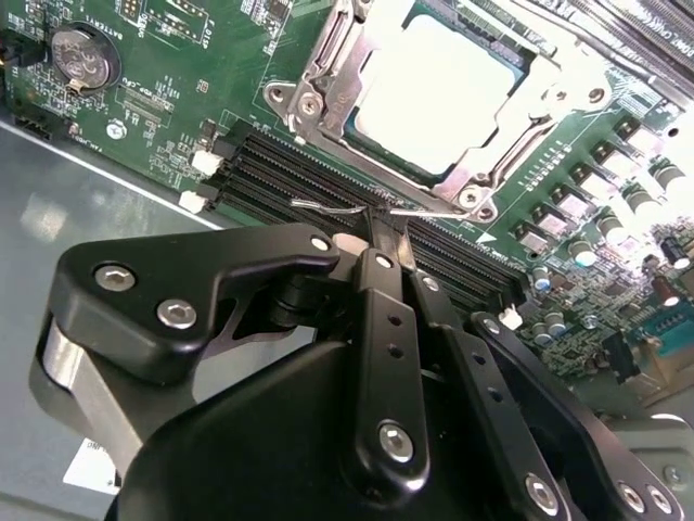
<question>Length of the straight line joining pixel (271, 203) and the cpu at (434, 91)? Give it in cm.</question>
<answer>8.0 cm</answer>
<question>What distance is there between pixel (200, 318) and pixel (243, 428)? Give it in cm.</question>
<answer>2.2 cm</answer>
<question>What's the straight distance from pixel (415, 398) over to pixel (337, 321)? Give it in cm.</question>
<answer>3.9 cm</answer>
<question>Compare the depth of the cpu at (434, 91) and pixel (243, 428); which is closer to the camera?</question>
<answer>pixel (243, 428)</answer>
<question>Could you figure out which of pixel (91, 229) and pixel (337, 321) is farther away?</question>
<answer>pixel (91, 229)</answer>
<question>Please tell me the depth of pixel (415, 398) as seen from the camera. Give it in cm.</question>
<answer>7.5 cm</answer>
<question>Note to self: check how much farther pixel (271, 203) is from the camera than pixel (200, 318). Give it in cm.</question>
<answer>10.6 cm</answer>
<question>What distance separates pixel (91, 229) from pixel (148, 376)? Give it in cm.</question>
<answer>11.2 cm</answer>
